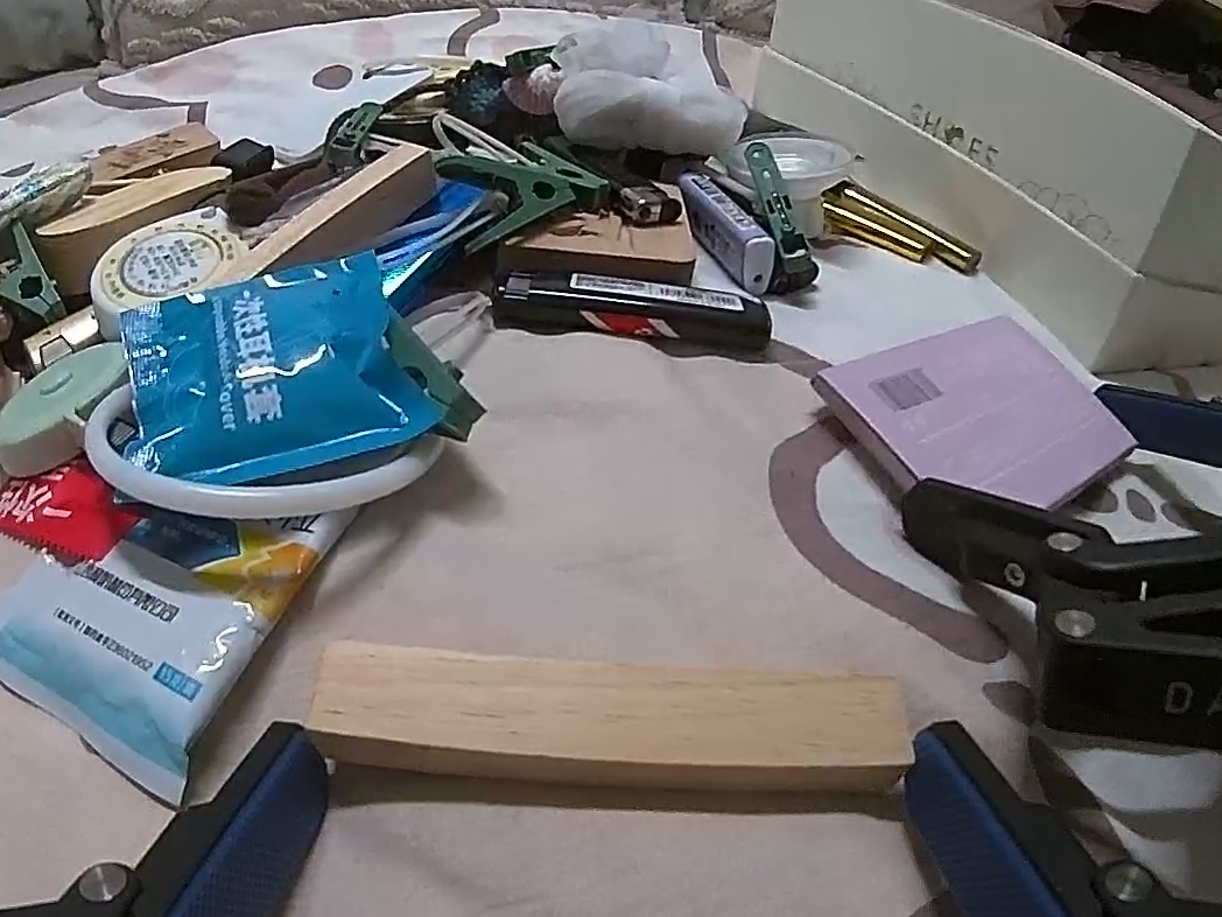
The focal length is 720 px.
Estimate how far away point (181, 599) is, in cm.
11.3
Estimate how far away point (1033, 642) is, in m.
0.13
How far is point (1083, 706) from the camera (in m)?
0.10
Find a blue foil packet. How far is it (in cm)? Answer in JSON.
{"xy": [269, 378], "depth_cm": 12.7}
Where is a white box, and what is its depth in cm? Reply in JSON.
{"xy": [1118, 162], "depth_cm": 20.2}
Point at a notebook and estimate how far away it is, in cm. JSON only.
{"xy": [976, 405], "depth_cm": 18.1}
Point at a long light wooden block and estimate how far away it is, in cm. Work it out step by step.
Pixel: (399, 709)
Opposite edges: (606, 785), (614, 665)
Apparent size = sqrt((614 - 606)^2 + (785 - 665)^2) = 120 px
True size ≈ 1.8 cm
Distance = focal length * true size / apparent size = 720 * 1.8 / 120 = 10.8 cm
